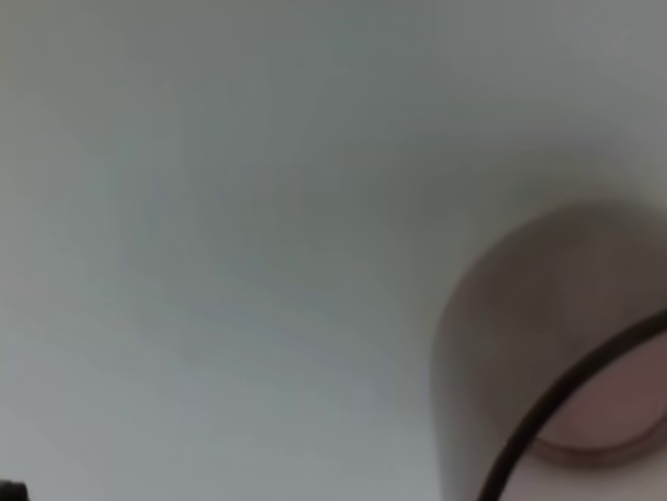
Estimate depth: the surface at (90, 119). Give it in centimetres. 20.4 centimetres
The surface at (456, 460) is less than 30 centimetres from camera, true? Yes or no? Yes
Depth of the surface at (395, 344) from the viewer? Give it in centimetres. 20.7 centimetres
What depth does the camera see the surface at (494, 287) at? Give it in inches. 8.2 inches
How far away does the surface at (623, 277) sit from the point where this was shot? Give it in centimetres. 20.1 centimetres
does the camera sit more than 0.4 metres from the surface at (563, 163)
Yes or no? No
